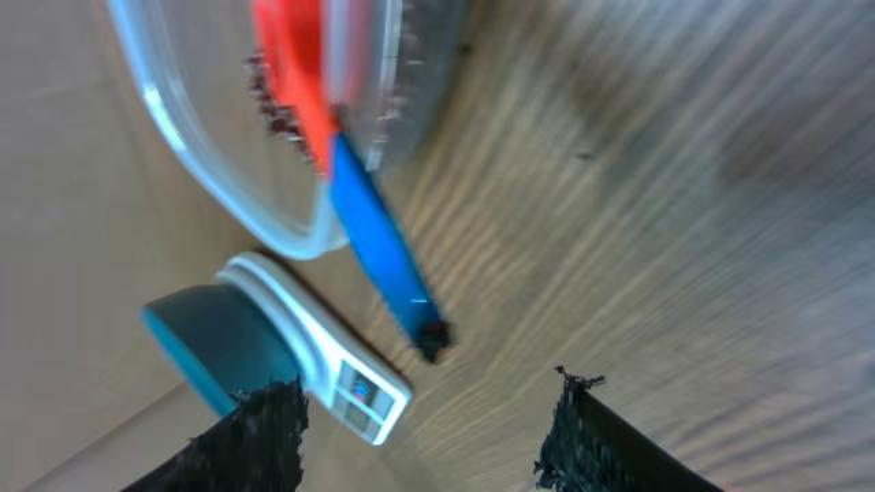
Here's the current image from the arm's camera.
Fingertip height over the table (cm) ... 10.2
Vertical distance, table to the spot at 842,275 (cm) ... 0.0
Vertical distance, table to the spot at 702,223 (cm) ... 0.0
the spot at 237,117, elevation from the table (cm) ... 4.9
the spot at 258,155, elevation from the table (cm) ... 5.2
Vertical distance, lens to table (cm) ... 14.1
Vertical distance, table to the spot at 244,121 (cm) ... 4.7
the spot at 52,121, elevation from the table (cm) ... 5.9
